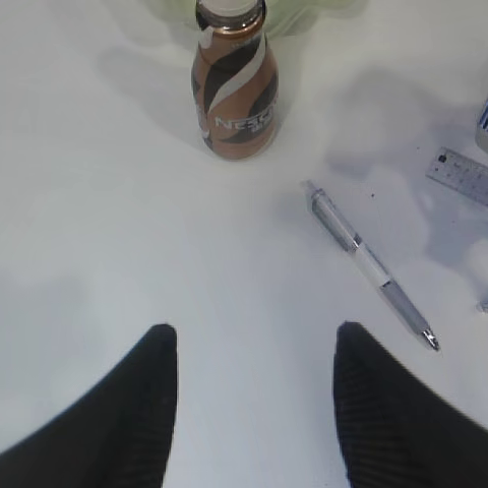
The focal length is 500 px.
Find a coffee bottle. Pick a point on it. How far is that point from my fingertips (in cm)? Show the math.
Where the fingertips would meet: pixel (256, 359), depth ≈ 12.0 cm
Coffee bottle: pixel (235, 86), depth ≈ 29.7 cm
Ahead = object depth - fingertip depth = 29.7 - 12.0 = 17.7 cm
Right of the fingertips ≈ -0.9 cm
Down from the fingertips ≈ -11.5 cm
Total distance = sqrt(ahead^2 + right^2 + down^2) = sqrt(17.7^2 + (-0.9)^2 + (-11.5)^2) = 21.1 cm
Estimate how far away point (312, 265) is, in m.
0.363
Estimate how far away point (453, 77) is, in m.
0.409
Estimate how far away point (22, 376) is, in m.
0.343
